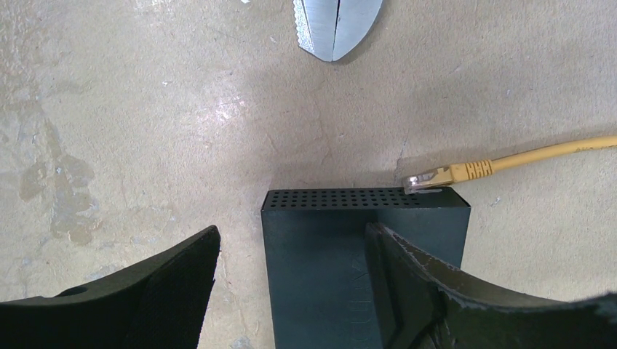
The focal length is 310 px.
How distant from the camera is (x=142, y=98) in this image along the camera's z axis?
15.6 cm

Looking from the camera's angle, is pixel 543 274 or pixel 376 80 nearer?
pixel 376 80

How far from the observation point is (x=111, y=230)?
0.185 meters

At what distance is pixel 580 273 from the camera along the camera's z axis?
188mm

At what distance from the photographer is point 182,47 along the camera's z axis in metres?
0.147

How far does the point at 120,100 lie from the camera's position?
6.17 inches

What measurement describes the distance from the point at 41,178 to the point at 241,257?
121mm

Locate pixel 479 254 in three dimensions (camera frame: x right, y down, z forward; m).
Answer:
(0.099, 0.046, 0.185)

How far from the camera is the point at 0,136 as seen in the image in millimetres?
165

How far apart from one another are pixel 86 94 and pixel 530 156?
227 millimetres

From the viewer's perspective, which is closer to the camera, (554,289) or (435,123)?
(435,123)

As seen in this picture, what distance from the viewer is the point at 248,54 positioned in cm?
14.7

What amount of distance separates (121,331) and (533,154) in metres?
0.183

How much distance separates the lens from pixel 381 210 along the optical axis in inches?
5.84

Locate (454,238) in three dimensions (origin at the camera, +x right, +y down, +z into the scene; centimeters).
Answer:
(6.9, 3.0, 15.3)

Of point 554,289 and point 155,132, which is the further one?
point 554,289

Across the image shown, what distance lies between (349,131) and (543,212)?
0.393ft

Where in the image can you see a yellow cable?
[509,162]
